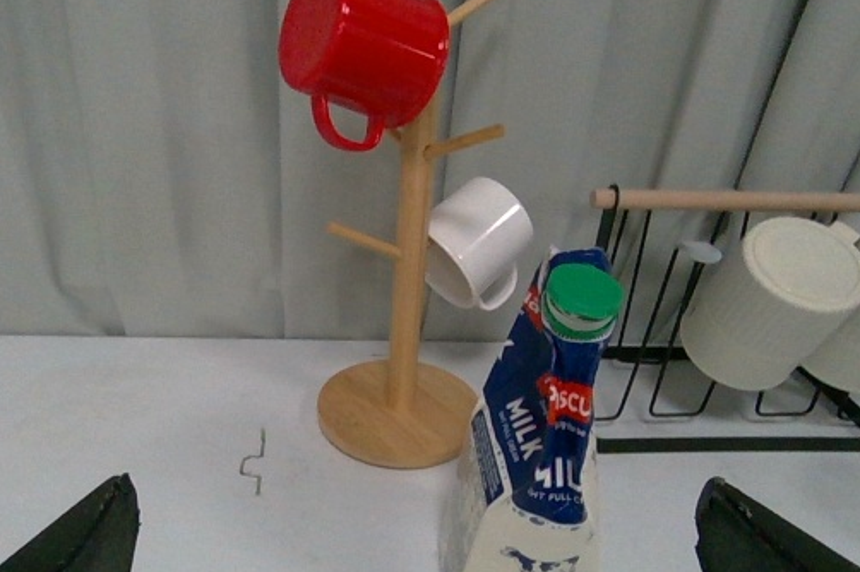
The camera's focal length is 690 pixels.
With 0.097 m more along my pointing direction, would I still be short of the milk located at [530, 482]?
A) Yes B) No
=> A
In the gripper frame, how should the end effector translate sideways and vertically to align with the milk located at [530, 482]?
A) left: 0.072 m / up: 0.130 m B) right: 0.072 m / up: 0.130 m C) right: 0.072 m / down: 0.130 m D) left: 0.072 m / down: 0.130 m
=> C
